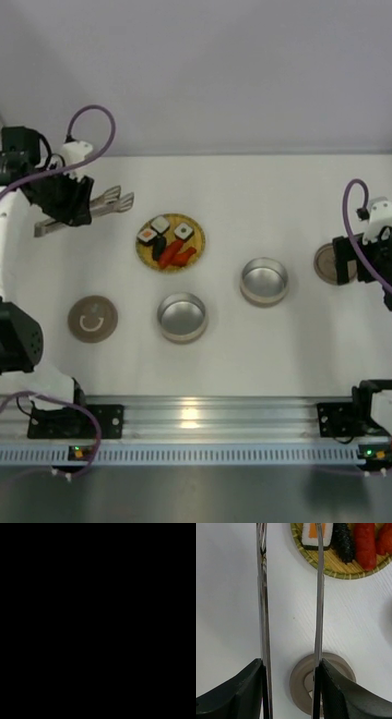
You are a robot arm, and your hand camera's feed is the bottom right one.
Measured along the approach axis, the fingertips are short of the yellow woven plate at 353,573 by 20.7 cm.
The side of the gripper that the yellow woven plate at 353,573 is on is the right.
